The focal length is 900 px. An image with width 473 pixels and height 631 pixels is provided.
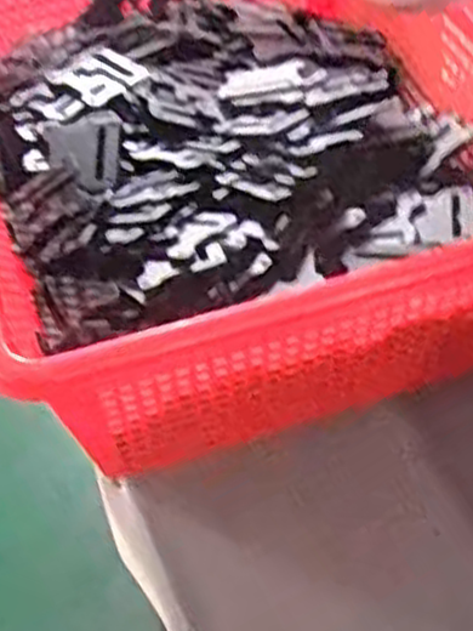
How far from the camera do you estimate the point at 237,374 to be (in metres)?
0.424

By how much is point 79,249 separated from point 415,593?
0.825 ft

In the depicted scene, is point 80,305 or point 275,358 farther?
point 80,305

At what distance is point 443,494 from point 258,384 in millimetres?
116

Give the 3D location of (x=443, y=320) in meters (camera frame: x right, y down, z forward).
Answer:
(0.103, 0.003, 0.447)

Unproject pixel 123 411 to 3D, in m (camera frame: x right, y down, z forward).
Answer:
(-0.052, 0.045, 0.415)

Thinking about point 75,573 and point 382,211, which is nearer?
point 382,211

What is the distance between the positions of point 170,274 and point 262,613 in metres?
0.180

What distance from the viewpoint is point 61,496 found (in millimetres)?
1290

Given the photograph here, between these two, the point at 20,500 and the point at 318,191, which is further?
the point at 20,500

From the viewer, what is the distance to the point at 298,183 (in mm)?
499

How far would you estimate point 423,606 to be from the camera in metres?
0.442

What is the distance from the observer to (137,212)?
48.9 centimetres

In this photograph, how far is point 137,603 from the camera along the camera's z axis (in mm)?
1182

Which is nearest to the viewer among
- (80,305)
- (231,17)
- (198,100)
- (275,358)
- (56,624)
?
(275,358)

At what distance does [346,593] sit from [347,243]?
0.607 ft

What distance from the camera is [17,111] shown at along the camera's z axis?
0.578 meters

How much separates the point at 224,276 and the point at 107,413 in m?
0.095

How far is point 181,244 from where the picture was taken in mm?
464

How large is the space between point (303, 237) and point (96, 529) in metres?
0.883

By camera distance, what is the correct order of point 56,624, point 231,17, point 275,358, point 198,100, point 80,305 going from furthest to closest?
1. point 56,624
2. point 231,17
3. point 198,100
4. point 80,305
5. point 275,358

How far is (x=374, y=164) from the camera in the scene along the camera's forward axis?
1.753 ft

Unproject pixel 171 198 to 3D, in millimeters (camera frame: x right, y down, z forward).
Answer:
(-34, -61, 497)
